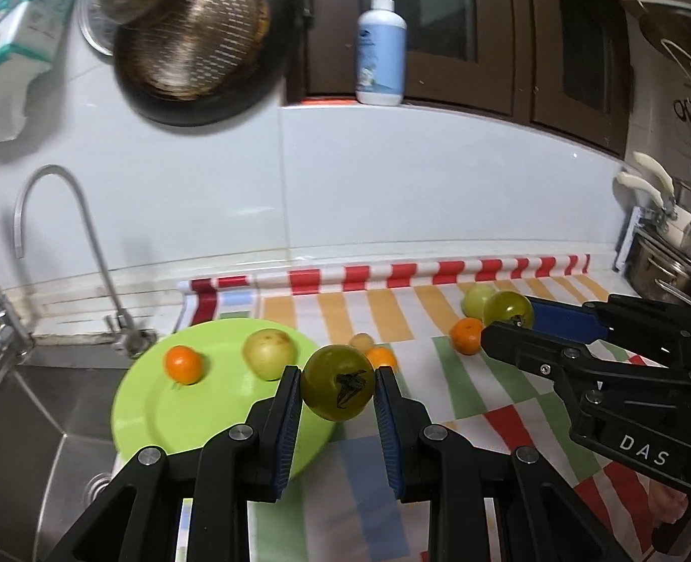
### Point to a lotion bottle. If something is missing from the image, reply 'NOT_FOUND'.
x=381, y=50

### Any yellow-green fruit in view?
Yes

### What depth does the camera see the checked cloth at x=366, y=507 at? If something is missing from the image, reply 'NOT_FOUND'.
183 mm

